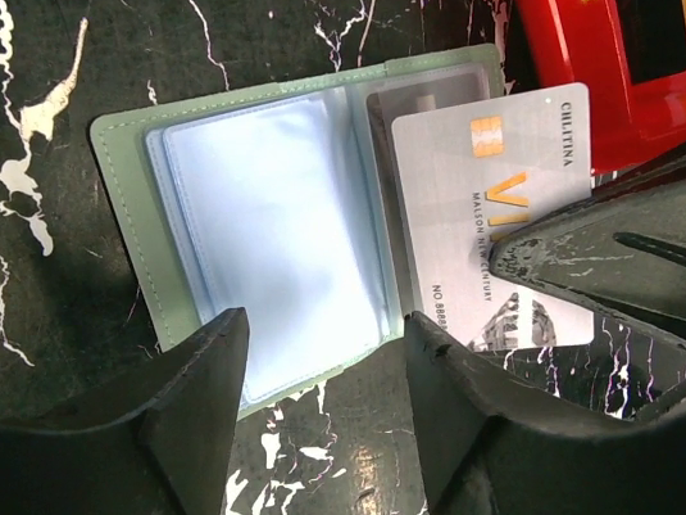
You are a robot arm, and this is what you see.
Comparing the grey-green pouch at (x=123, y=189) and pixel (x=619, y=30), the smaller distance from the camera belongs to the grey-green pouch at (x=123, y=189).
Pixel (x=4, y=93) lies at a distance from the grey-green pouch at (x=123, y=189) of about 37 mm.
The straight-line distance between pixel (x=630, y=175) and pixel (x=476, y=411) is 105 mm.
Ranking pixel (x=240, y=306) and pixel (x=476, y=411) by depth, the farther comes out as pixel (x=240, y=306).
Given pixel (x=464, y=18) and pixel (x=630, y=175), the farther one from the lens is pixel (x=464, y=18).
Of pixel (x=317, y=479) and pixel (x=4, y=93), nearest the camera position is pixel (x=4, y=93).
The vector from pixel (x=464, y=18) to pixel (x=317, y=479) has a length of 193 mm.
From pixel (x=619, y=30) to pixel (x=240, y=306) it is 168 mm.
